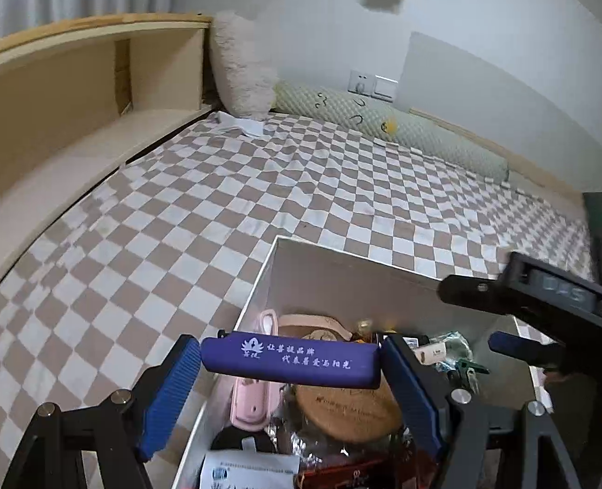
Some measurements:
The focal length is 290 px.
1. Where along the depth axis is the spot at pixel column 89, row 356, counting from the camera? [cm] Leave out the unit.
21.3
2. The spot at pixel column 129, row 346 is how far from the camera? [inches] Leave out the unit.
9.4
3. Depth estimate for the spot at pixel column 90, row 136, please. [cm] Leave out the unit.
54.1
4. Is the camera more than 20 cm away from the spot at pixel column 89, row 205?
Yes.
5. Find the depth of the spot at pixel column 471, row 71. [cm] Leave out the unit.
75.3
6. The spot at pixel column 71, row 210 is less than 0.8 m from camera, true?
Yes.
